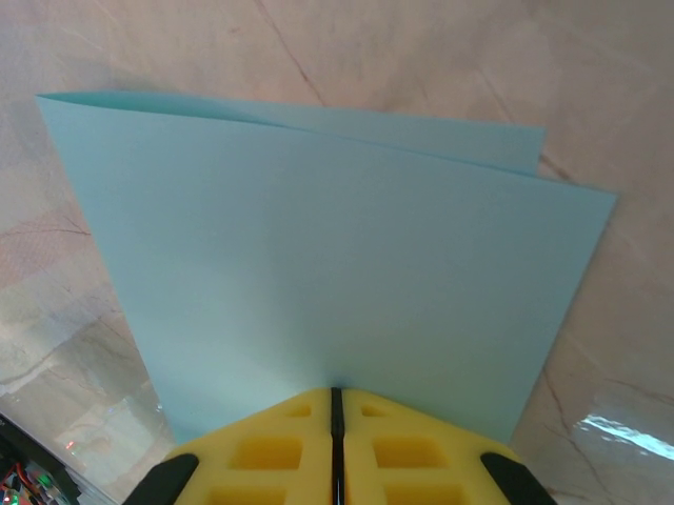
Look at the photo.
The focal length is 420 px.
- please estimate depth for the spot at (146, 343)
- 13.0 cm
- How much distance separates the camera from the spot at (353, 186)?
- 6.3 cm
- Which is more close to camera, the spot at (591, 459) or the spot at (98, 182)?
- the spot at (591, 459)
